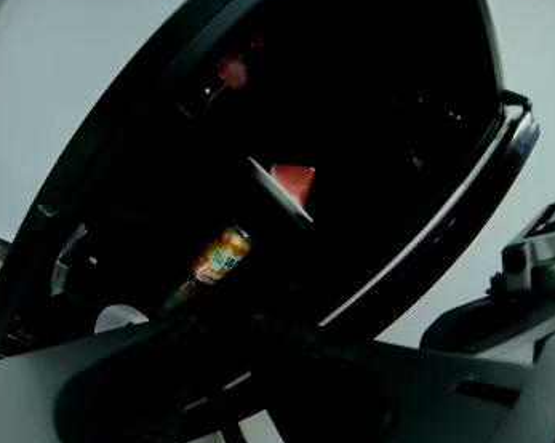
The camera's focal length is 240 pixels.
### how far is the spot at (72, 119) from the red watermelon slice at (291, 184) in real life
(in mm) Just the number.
441

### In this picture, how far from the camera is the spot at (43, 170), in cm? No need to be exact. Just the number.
35

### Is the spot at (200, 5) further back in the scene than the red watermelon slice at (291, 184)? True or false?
False.

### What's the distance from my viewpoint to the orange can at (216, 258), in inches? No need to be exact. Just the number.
16

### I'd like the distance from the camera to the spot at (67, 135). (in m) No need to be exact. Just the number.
0.35

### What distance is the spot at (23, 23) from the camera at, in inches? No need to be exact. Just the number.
7

